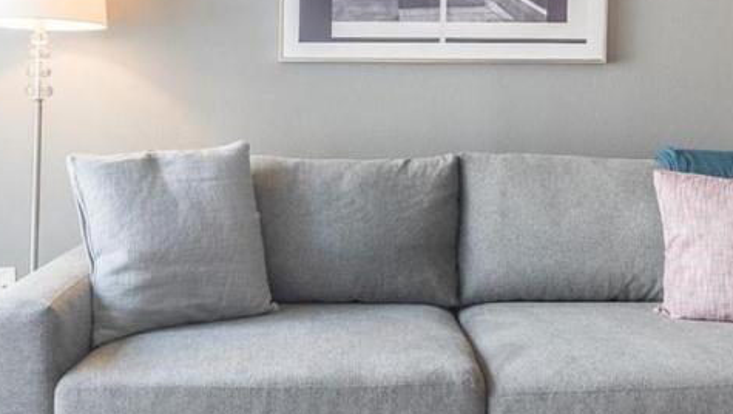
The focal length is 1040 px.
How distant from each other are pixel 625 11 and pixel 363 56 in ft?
2.71

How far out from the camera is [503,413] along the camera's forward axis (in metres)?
2.14

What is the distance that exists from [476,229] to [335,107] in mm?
667

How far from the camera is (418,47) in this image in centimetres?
318

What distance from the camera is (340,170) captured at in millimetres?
2884

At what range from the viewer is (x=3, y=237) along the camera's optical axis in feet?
11.0

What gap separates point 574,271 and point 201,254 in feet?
3.23

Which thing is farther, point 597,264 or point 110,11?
point 110,11

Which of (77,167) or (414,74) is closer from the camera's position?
(77,167)

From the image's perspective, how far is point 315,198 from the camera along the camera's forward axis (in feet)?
9.34

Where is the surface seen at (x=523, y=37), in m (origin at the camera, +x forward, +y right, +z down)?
(3.15, 0.49, -0.52)

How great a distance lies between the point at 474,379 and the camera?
2167 millimetres

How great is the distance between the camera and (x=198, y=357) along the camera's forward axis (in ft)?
7.54

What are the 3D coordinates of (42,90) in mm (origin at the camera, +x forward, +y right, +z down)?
(3146, -933, -343)

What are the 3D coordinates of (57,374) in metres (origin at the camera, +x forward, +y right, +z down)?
(2.25, -0.62, 0.34)

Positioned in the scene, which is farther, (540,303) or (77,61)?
(77,61)

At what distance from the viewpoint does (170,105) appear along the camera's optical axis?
3.28 metres

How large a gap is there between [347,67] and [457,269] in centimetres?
76

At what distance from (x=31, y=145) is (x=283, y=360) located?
1465 mm

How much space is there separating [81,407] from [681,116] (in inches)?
76.1

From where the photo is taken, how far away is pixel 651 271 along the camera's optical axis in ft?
9.08
